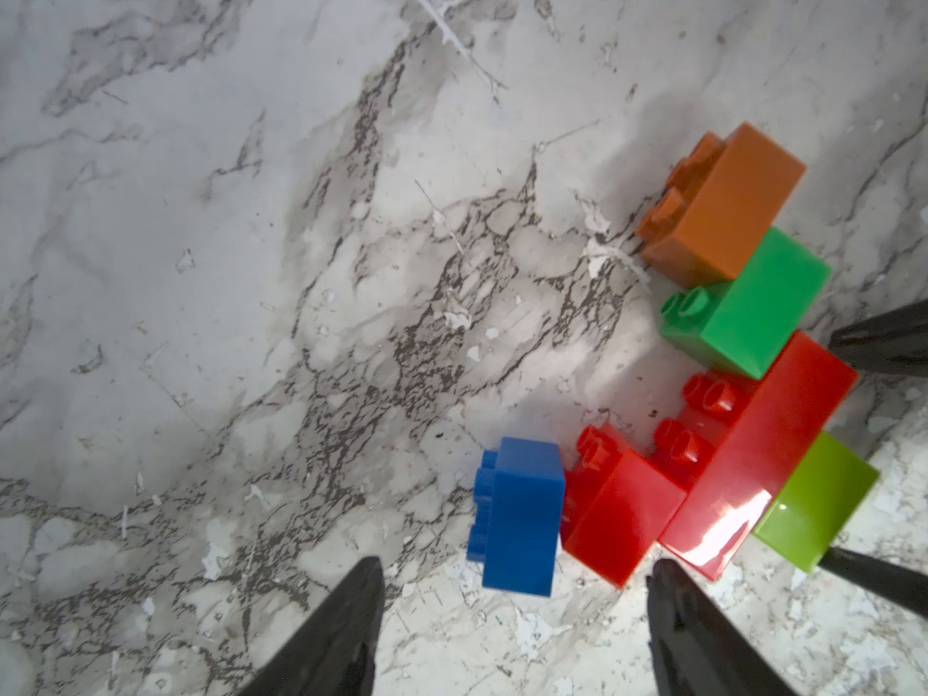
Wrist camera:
In camera coordinates, the orange brick seen at (709, 220) has a depth of 10 cm.
In the tool frame, the up-or-down offset from the tool line to the orange brick seen at (709, 220) is 7 cm up.
The axial distance from the jaws to the lime green brick seen at (831, 481) is 2 cm.
The planar move that aligns the end effector with the lime green brick seen at (831, 481) is 9 cm right and 1 cm up.
